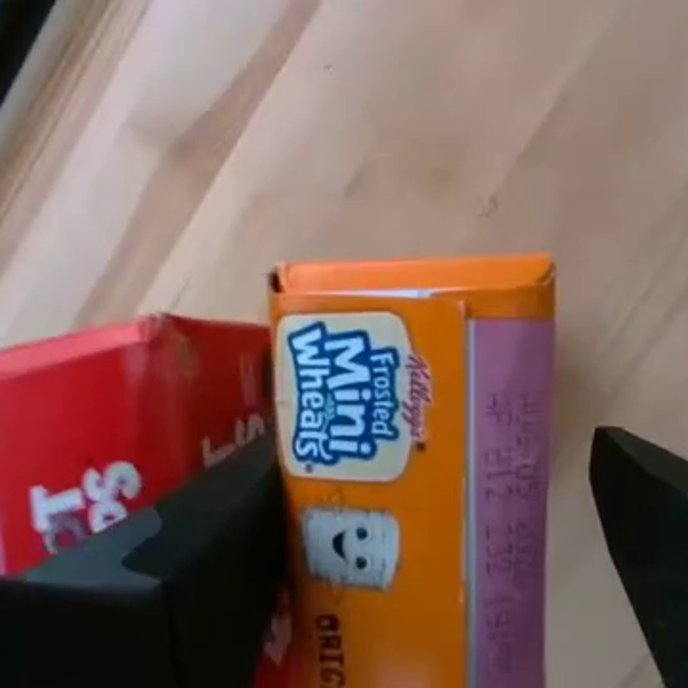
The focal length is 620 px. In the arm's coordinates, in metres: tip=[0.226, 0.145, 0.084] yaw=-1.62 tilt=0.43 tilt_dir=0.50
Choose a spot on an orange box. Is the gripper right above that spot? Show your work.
Orange box: at (413, 352)
Spot straight below the gripper: (455, 457)
Offset right in the picture ≈ 0.000 m
Offset up in the picture ≈ 0.018 m
Picture right, in the arm's axes = (cos(yaw), sin(yaw)) = (cos(-1.62), sin(-1.62)) = (-0.049, -0.999)
Picture up, in the arm's axes = (-sin(yaw), cos(yaw)) = (0.999, -0.049)
Move = offset right * picture right + offset up * picture up = 0.000 * (-0.049, -0.999) + 0.018 * (0.999, -0.049) = (0.018, -0.001) m
Goal = tip + move = (0.226, 0.145) + (0.018, -0.001) = (0.244, 0.144) m
Distance to move = sqrt(0.018^2 + (-0.001)^2) = 0.018 m
Lined up (within 0.02 m)? 0.018 < 0.02, so yes
